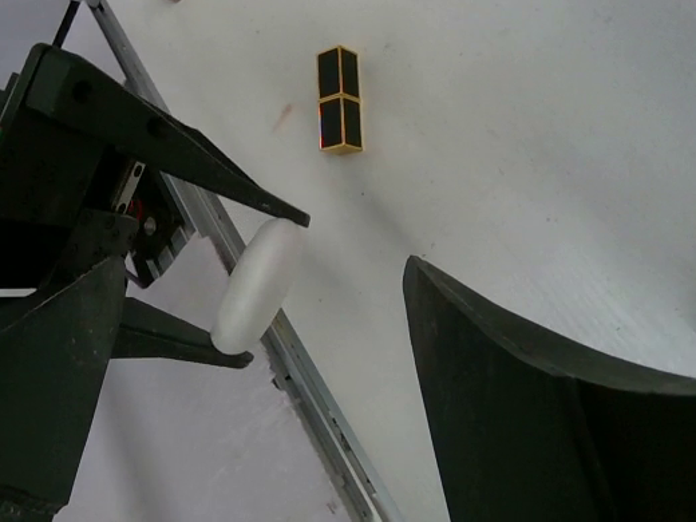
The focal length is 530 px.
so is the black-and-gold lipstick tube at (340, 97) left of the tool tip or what no
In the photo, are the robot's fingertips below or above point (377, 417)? In the photo, the robot's fingertips are above point (377, 417).
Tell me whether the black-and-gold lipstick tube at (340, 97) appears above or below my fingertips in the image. In the image, the black-and-gold lipstick tube at (340, 97) is above the fingertips.
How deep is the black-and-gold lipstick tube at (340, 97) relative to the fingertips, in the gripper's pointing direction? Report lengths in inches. Looks like 8.4 in.
